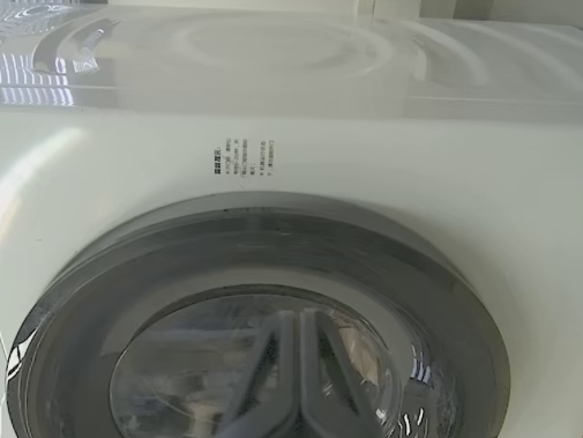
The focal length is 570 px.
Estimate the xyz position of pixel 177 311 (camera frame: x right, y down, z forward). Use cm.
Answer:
(-9.5, 7.7, 46.3)

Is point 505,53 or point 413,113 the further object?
point 505,53

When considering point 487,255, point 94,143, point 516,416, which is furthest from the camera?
point 516,416

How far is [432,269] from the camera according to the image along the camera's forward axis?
421mm

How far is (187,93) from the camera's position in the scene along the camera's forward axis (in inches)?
16.59

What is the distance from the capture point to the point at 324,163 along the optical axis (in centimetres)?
41.3

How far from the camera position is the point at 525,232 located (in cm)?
45.4

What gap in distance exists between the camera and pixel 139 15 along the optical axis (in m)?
0.632

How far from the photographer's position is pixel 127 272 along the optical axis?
410mm

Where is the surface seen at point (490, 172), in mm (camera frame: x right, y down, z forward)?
(149, -34, 424)

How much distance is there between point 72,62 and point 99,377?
0.908 feet

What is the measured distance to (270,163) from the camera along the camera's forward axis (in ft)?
1.347

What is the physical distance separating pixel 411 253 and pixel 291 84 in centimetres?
16.5

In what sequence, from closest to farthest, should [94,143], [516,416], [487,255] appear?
[94,143]
[487,255]
[516,416]

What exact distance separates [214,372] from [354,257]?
0.204 m

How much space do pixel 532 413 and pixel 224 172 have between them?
1.333 feet

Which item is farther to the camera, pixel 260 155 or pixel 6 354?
pixel 6 354

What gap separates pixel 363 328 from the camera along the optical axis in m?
0.484

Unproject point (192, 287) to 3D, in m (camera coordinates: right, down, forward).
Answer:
(-0.078, 0.054, 0.437)

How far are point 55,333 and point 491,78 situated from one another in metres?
0.428

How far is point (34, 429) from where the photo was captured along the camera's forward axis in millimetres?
495

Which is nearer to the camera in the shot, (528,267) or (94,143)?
(94,143)

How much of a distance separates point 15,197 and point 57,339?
11.8cm
